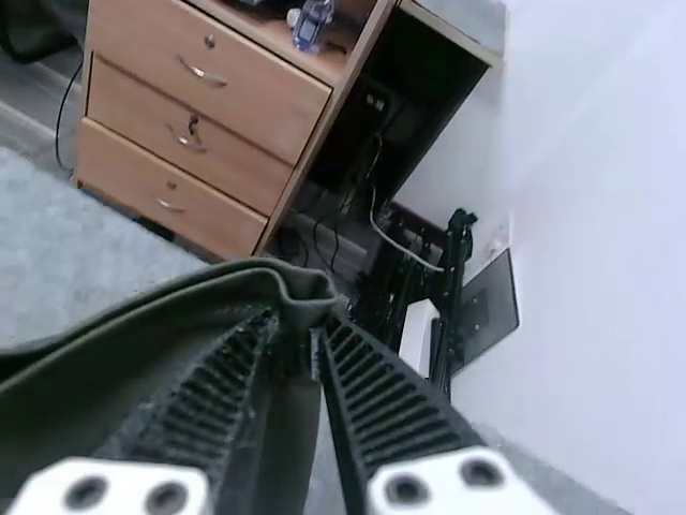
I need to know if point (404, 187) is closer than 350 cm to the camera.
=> Yes.
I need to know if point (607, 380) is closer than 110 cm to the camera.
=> Yes.
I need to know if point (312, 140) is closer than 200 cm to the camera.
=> Yes.
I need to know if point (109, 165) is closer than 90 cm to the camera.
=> No.
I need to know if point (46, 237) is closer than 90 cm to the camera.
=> Yes.
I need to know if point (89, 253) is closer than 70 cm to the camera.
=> Yes.
